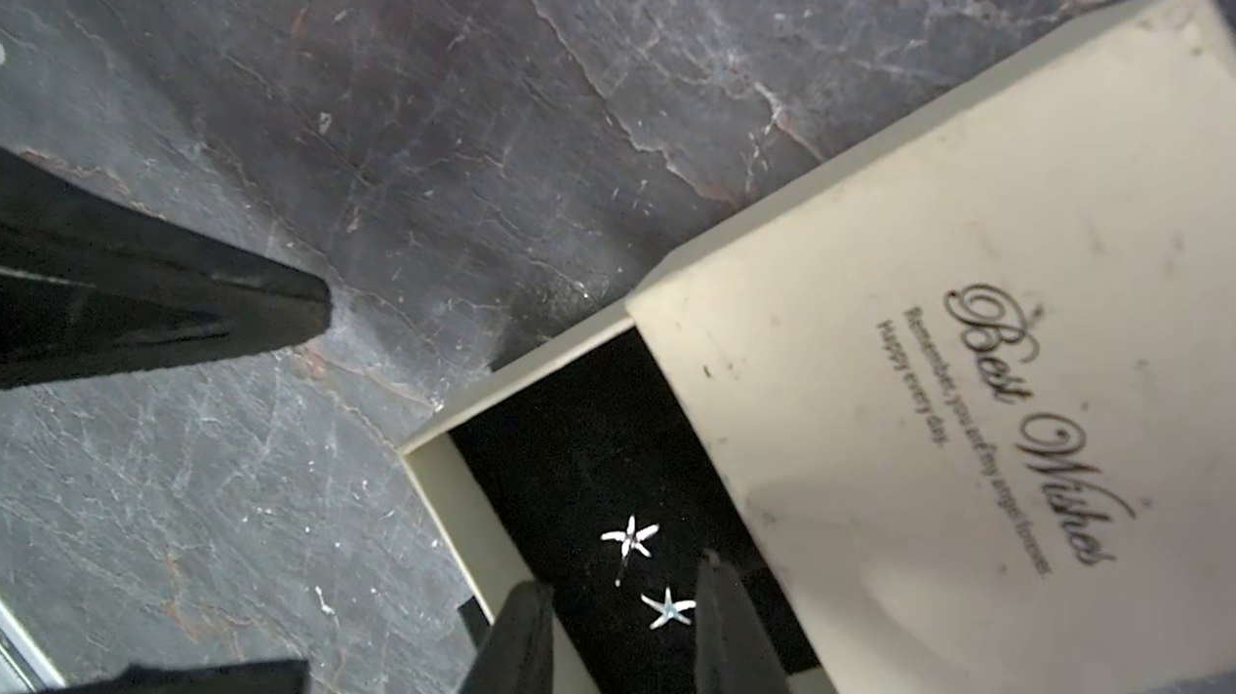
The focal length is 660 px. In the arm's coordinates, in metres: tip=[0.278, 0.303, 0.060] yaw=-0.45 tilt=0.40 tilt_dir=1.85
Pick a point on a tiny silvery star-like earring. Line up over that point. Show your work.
Tiny silvery star-like earring: at (630, 538)
Going straight down, the gripper lands at: (660, 523)
Offset right in the image ~ -0.006 m
Offset up in the image ~ -0.004 m
Image right, in the arm's axes = (cos(yaw), sin(yaw)) = (cos(-0.45), sin(-0.45)) = (0.900, -0.435)
Image up, in the arm's axes = (-sin(yaw), cos(yaw)) = (0.435, 0.900)
Move = offset right * image right + offset up * image up = -0.006 * (0.900, -0.435) + (-0.004) * (0.435, 0.900) = (-0.007, -0.001) m
Target = tip + move = (0.278, 0.303) + (-0.007, -0.001) = (0.271, 0.302) m
Length of the move = sqrt((-0.007)**2 + (-0.001)**2) = 0.007 m
Lined up before moving (within 0.02 m)? 0.007 < 0.02, so yes
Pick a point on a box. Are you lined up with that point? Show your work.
Box: at (1020, 360)
Going straight down, the gripper lands at: (660, 523)
Offset right in the image ~ 0.052 m
Offset up in the image ~ 0.040 m
Image right, in the arm's axes = (cos(yaw), sin(yaw)) = (cos(-0.45), sin(-0.45)) = (0.900, -0.435)
Image up, in the arm's axes = (-sin(yaw), cos(yaw)) = (0.435, 0.900)
Move = offset right * image right + offset up * image up = 0.052 * (0.900, -0.435) + 0.040 * (0.435, 0.900) = (0.064, 0.013) m
Target = tip + move = (0.278, 0.303) + (0.064, 0.013) = (0.342, 0.316) m
Length of the move = sqrt(0.064**2 + 0.013**2) = 0.065 m
Lined up (within 0.02 m)? 0.065 >= 0.02, so no
